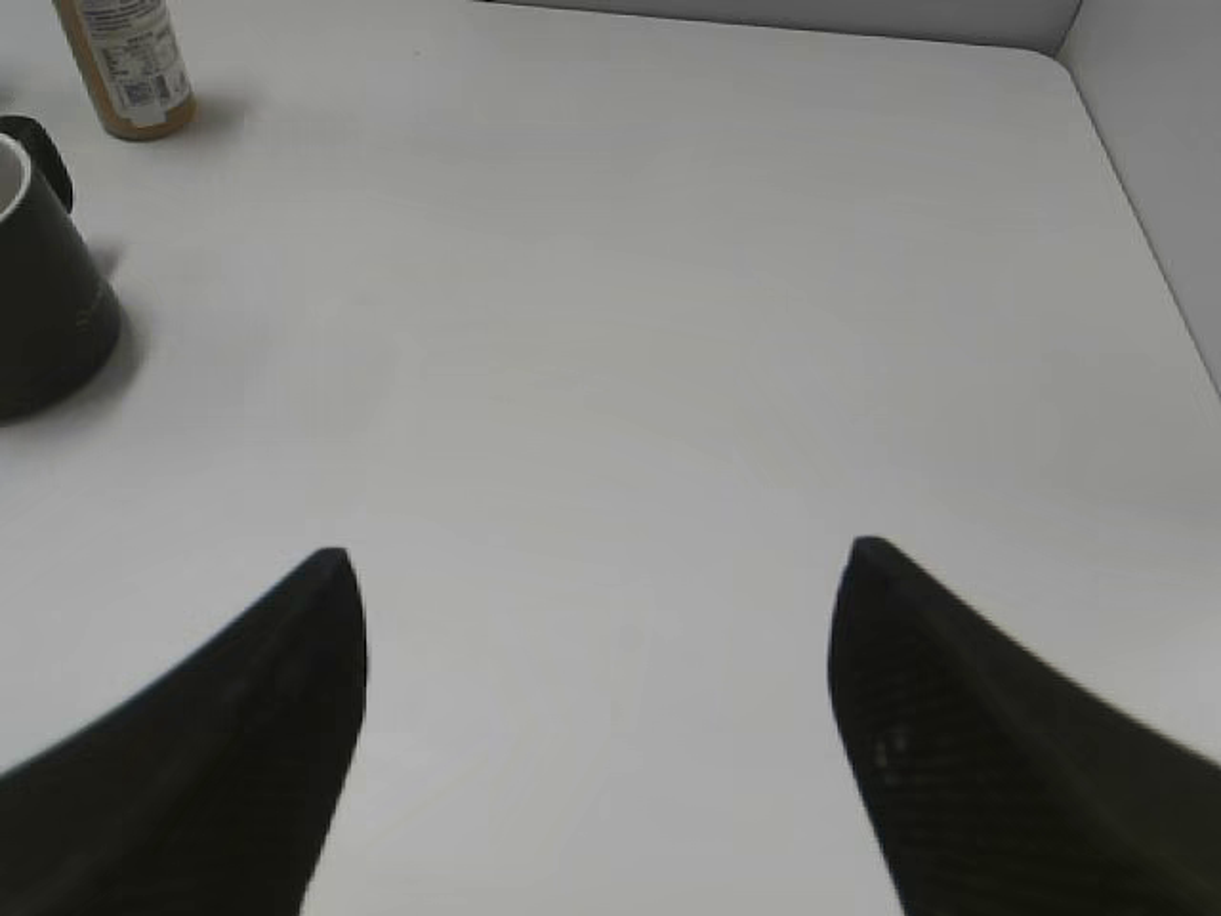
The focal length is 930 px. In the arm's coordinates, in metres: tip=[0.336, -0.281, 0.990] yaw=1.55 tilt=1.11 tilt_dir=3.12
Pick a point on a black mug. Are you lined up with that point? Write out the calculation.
Black mug: at (58, 304)
Spot straight below the gripper: below the picture
Gap right in the picture: about -0.210 m
Gap up in the picture: about 0.220 m
Picture right, in the arm's axes = (cos(yaw), sin(yaw)) = (cos(1.55), sin(1.55)) = (0.021, 1.000)
Picture up, in the arm's axes = (-sin(yaw), cos(yaw)) = (-1.000, 0.021)
Move = gap right * picture right + gap up * picture up = -0.210 * (0.021, 1.000) + 0.220 * (-1.000, 0.021) = (-0.224, -0.205) m
Target = tip + move = (0.336, -0.281) + (-0.224, -0.205) = (0.112, -0.486) m
Length of the move = sqrt((-0.224)^2 + (-0.205)^2) = 0.304 m
Lined up (within 0.02 m)? 0.304 >= 0.02, so no
